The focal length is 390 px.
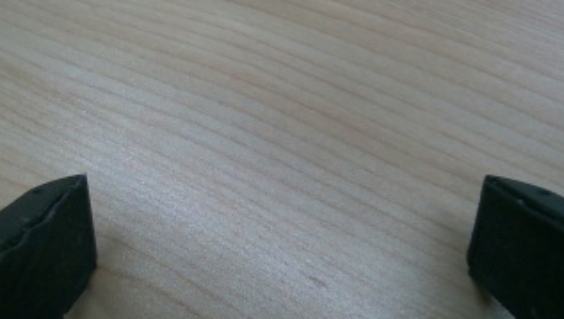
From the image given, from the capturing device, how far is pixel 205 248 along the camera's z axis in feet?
0.313

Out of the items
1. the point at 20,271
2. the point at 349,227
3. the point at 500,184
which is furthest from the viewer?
the point at 349,227

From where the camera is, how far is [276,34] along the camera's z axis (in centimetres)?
13.0

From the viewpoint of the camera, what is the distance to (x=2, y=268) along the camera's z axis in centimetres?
5.1

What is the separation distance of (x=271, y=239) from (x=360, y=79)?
0.193ft

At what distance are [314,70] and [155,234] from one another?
0.227 feet

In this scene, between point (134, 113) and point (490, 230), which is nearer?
point (490, 230)

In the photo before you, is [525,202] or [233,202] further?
[233,202]

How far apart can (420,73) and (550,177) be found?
4.6 cm

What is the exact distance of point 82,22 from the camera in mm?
127

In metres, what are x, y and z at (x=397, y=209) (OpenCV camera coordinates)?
(0.030, 0.013, 0.104)

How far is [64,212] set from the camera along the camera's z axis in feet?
0.218

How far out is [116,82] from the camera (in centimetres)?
11.6

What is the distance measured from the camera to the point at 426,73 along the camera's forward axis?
12.7 cm

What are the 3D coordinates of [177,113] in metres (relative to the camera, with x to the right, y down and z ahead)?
(-0.031, -0.014, 0.113)

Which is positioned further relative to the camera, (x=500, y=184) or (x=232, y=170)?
(x=232, y=170)

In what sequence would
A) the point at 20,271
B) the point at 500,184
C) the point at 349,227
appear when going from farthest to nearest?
the point at 349,227, the point at 500,184, the point at 20,271

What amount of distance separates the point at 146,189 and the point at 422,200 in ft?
0.241

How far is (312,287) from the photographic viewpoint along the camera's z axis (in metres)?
0.093

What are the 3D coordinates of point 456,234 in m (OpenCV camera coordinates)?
(0.044, 0.019, 0.102)

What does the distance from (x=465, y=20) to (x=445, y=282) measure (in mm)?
91

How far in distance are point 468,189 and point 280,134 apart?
53 millimetres

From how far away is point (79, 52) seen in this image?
0.396 feet
